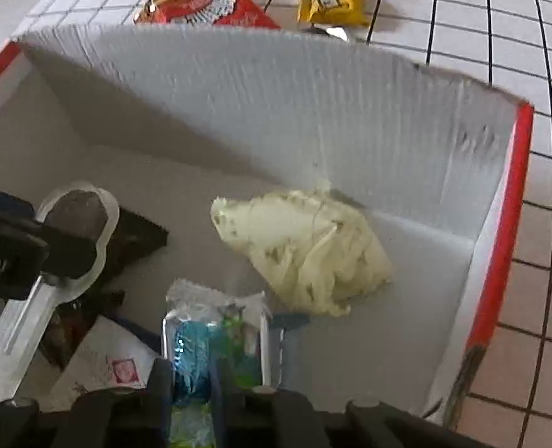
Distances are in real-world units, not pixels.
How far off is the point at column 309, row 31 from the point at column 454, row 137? ~19.3 cm
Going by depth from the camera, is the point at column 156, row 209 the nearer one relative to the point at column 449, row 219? No
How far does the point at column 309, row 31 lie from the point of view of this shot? ~33.6 cm
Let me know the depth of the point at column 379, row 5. ~35.5 cm
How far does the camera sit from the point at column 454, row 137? ~18.3 cm
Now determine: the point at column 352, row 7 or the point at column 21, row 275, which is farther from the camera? The point at column 352, row 7
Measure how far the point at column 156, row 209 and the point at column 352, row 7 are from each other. ~21.1 cm
